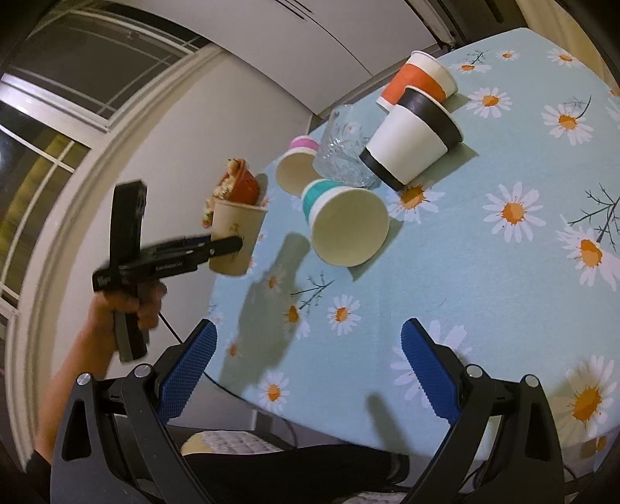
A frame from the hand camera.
> Tell me whether the spot at (254, 66) is closer to the camera than the spot at (387, 431). (Y/N)
N
> Depth-wise, the spot at (326, 378) or the spot at (319, 177): which comes first?
the spot at (326, 378)
> i need the depth for the spot at (250, 62)
A rough figure will do. Don't use digits.
one thousand one hundred twelve millimetres
> Find the distance between the spot at (319, 177) and the spot at (273, 189). A rough figure will do. Don't use digits.
one hundred eighty millimetres
> Give me the depth of the spot at (238, 119). A rough figure will do. Don't use digits.
one thousand thirty millimetres
> Less than 310 millimetres from the camera: is that where the spot at (273, 189) is? (Y/N)
N
